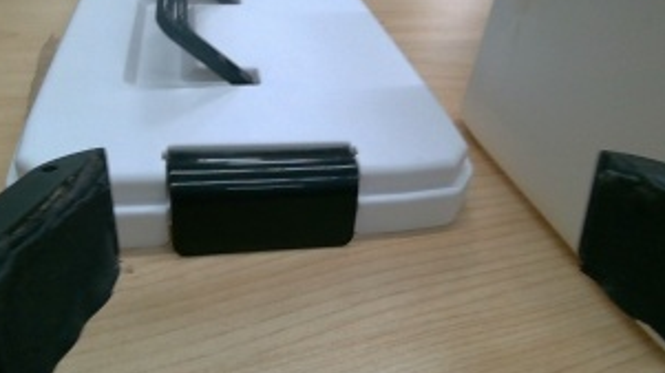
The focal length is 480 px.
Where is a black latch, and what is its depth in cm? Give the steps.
Location: (261, 197)
Opposite edges: (171, 202), (357, 199)
Size in the image = sqrt((357 - 171)^2 + (202 - 199)^2) = 186 px
True size: about 6.5 cm
Depth = focal length * true size / size in the image = 480 * 6.5 / 186 = 16.8 cm
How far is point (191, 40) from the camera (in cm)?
19.8
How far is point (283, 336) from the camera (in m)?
0.149
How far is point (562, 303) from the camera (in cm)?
17.0
